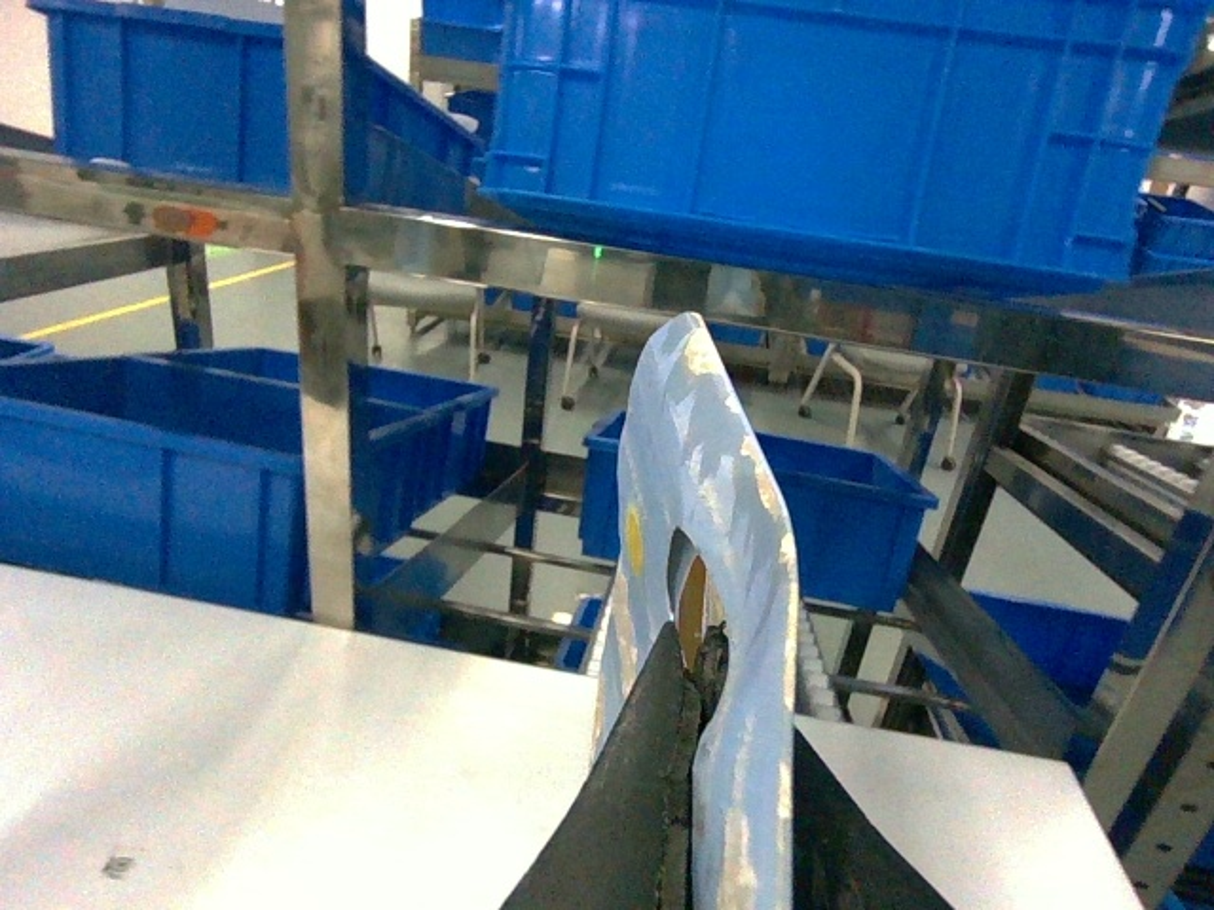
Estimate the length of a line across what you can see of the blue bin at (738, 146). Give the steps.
True span: about 39.6 cm
Endpoints: (492, 146), (1152, 146)
Span in the image = 1152 - 492 = 660 px
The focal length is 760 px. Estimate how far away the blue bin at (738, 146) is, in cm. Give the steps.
Distance = focal length * true span / span in the image = 760 * 39.6 / 660 = 45.6 cm
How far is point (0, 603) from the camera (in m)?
0.623
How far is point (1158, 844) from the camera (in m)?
0.677
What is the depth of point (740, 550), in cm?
8.5
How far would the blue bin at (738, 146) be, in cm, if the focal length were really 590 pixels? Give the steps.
Distance = focal length * true span / span in the image = 590 * 39.6 / 660 = 35.4 cm
